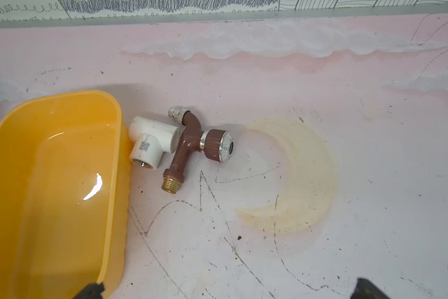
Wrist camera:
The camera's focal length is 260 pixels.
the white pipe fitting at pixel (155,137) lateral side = Left
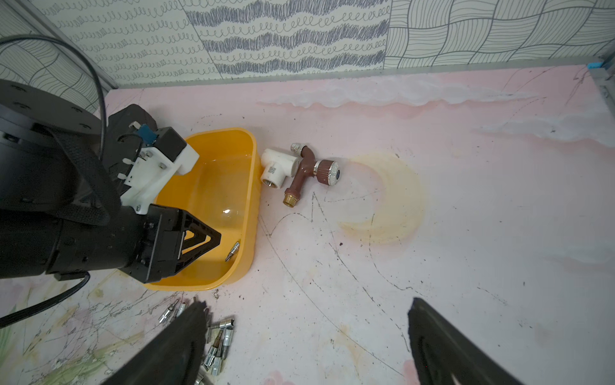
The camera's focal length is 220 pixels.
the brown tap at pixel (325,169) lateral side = Right
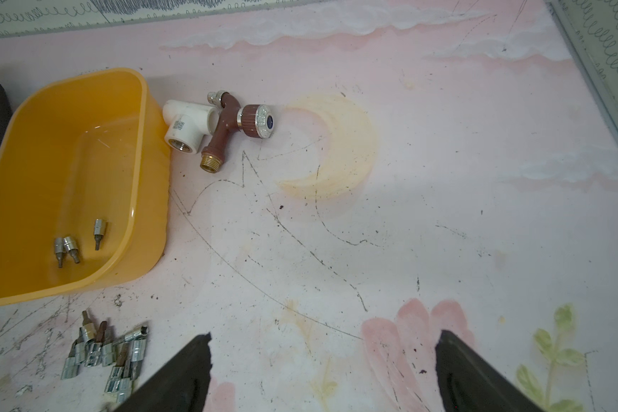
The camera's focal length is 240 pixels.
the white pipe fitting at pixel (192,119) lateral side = Left
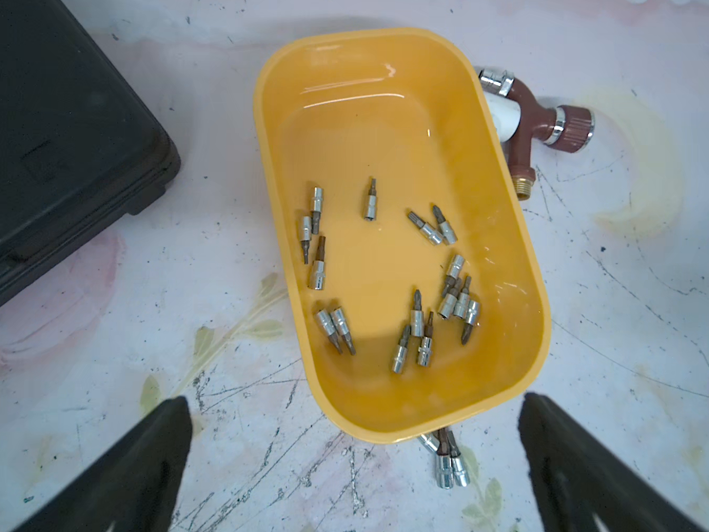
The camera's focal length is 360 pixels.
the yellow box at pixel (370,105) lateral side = Right
